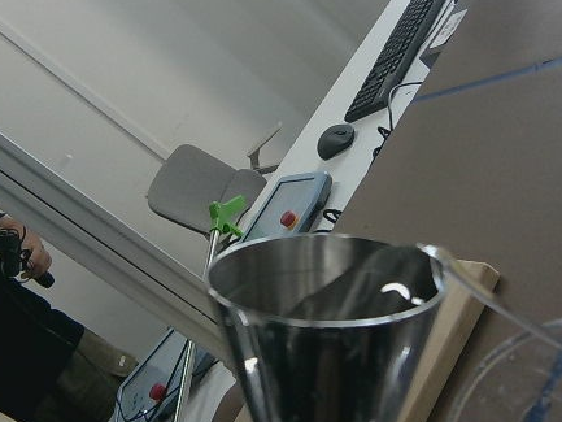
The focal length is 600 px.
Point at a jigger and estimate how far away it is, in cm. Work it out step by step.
Pixel: (326, 375)
Edges: (230, 351), (421, 351)
Span in the image = 421 − 230 = 191 px
Physical span ≈ 5.7 cm
Distance from the camera = focal length × physical span / span in the image = 600 × 5.7 / 191 = 17.9 cm
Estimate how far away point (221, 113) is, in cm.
275.5
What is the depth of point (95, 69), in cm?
254.6
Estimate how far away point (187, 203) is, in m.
2.087
